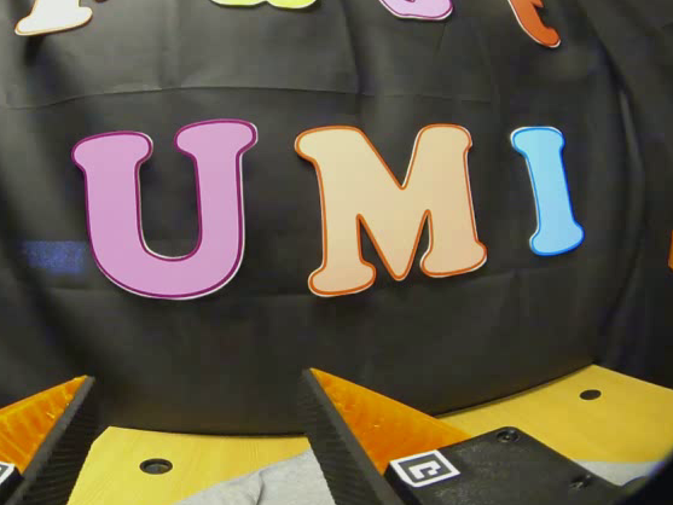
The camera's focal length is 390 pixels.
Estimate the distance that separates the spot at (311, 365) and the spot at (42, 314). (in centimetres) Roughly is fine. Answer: 48 centimetres
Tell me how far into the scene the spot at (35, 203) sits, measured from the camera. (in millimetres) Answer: 499 millimetres
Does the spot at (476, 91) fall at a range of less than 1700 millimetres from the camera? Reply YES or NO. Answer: YES
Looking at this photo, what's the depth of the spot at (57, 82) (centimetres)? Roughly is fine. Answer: 50 centimetres
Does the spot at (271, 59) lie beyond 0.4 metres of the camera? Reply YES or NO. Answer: YES
